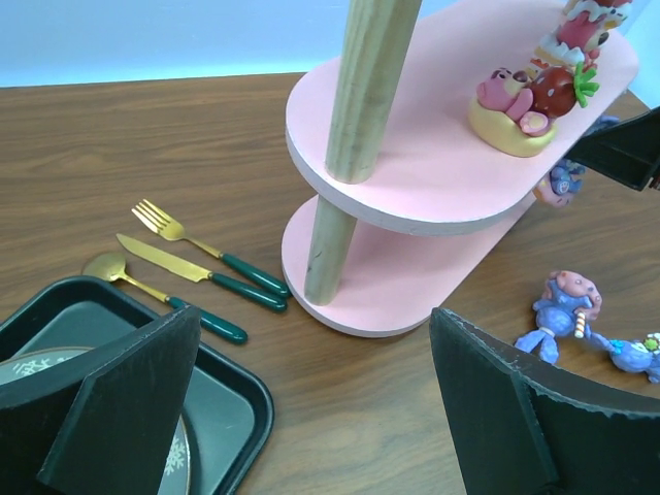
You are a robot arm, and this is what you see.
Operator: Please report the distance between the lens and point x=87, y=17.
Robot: 50.7 cm.
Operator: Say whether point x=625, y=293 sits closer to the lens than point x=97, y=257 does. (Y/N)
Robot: N.
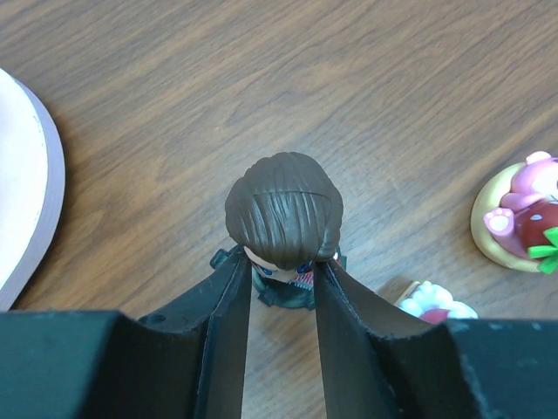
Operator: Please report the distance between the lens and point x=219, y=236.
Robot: 20.5 cm.
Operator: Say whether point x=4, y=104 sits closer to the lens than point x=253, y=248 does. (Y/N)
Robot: N.
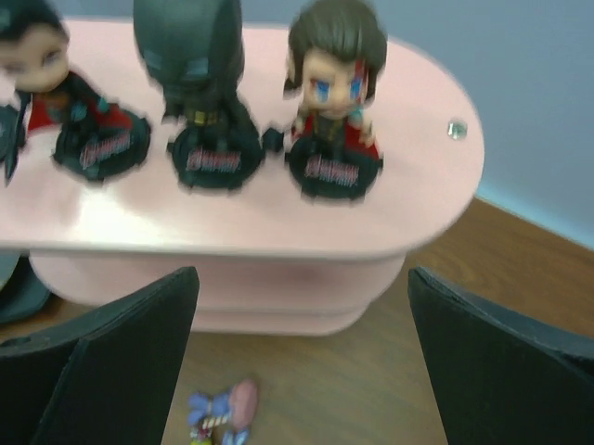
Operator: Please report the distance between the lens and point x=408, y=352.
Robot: 52.7 cm.
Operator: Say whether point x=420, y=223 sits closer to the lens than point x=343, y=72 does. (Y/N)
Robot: N.
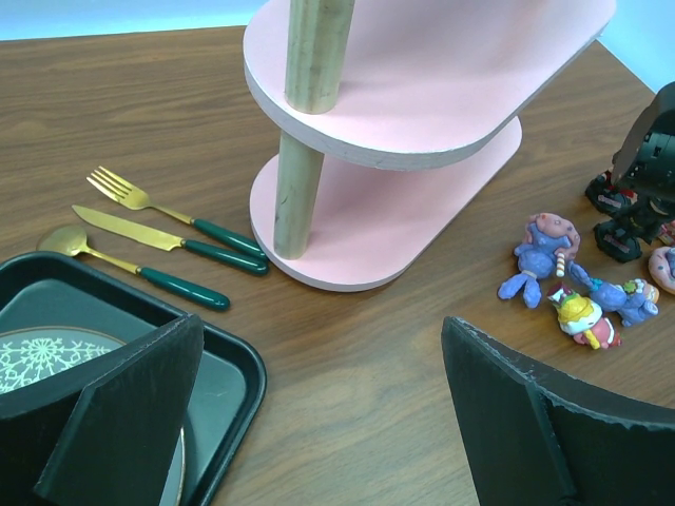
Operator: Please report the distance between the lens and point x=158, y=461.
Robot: 11.1 cm.
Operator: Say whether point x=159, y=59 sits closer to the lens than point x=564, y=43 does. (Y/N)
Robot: N.
